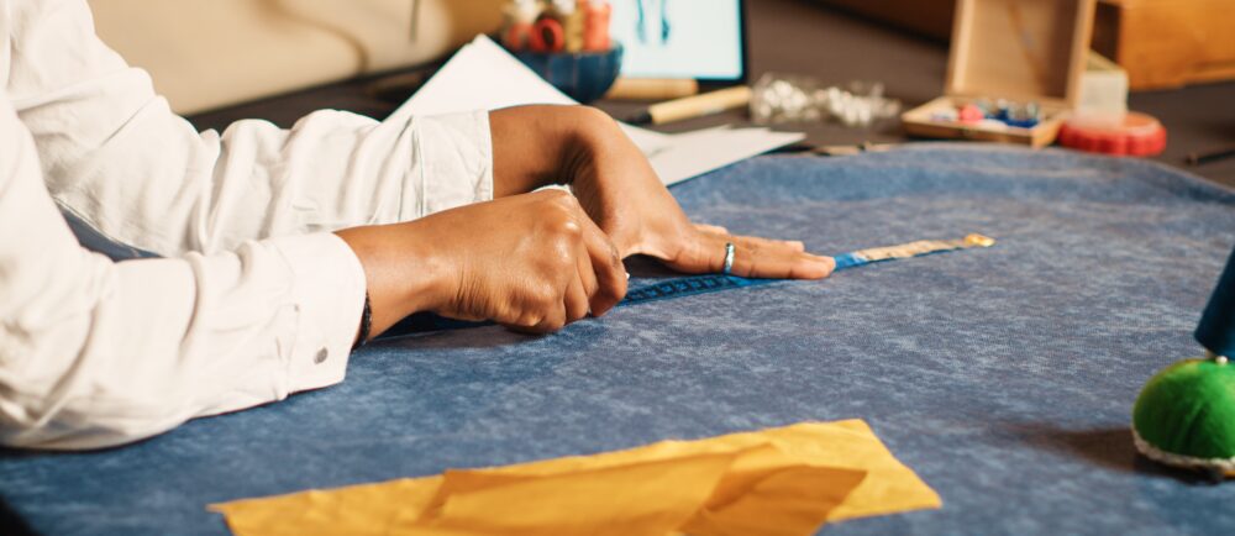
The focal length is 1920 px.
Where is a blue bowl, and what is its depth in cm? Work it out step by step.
Pixel: (577, 71)
Edges: (515, 56), (616, 74)
Apparent span = sqrt((616 - 515)**2 + (74 - 56)**2) = 103 px
Real span ~ 10.3 cm
Distance from the camera = focal length * real span / apparent span = 1920 * 10.3 / 103 = 192.0 cm
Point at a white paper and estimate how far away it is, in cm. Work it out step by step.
Pixel: (524, 87)
Edges: (435, 75), (798, 138)
Apparent span = sqrt((798 - 435)**2 + (138 - 75)**2) = 368 px
Real span ~ 32.4 cm
Distance from the camera = focal length * real span / apparent span = 1920 * 32.4 / 368 = 169.0 cm
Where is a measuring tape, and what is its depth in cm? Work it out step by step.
Pixel: (724, 279)
Edges: (393, 329), (991, 240)
Apparent span = sqrt((991 - 393)**2 + (329 - 240)**2) = 605 px
Real span ~ 42.8 cm
Distance from the camera = focal length * real span / apparent span = 1920 * 42.8 / 605 = 135.8 cm
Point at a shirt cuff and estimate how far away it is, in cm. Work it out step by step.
Pixel: (321, 308)
Edges: (320, 387), (322, 234)
Apparent span = sqrt((322 - 320)**2 + (387 - 234)**2) = 153 px
Real span ~ 9.1 cm
Distance from the camera = focal length * real span / apparent span = 1920 * 9.1 / 153 = 114.2 cm
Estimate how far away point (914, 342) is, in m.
1.265
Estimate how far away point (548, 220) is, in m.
1.208
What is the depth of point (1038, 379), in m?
1.209
